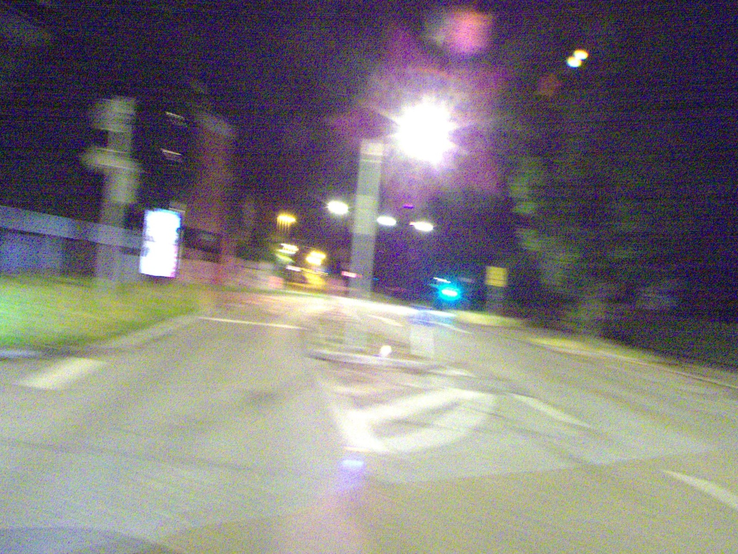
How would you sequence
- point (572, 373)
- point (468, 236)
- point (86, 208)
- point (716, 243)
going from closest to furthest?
point (572, 373) → point (86, 208) → point (716, 243) → point (468, 236)

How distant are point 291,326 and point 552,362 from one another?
7359 millimetres

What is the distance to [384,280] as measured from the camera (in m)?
77.6

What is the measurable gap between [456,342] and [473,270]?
1980 inches

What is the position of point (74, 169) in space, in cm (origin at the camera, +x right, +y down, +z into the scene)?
(-1040, -365, 1671)

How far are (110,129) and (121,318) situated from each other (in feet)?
12.0

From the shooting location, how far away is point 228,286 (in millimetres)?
32464

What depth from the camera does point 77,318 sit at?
6962 mm

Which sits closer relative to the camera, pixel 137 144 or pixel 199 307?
pixel 199 307

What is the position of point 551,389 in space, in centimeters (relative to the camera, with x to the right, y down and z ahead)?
(316, 187, 766)

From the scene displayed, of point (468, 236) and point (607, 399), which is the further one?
point (468, 236)

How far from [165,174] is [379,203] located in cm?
6199

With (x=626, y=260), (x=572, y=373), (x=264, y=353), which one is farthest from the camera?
(x=626, y=260)

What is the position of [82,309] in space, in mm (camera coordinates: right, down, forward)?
(-4493, 496, 7371)

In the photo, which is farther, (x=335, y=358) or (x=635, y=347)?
(x=635, y=347)

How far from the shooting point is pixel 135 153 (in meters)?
16.7

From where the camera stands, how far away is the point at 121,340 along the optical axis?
7.54 metres

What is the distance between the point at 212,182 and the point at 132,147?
23176mm

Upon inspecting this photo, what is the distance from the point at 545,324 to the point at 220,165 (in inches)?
1183

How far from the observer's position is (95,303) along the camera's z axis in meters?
7.49

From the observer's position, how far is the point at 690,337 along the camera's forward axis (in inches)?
615

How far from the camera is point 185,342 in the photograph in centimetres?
863

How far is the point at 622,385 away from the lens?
911 cm
